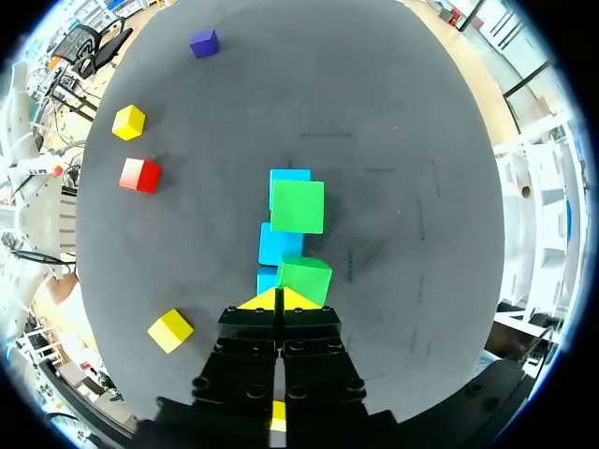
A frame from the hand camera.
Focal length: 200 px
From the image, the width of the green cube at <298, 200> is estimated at 1.1 in.
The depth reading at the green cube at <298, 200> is 4.3 in.
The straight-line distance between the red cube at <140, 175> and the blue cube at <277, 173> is 5.1 in.
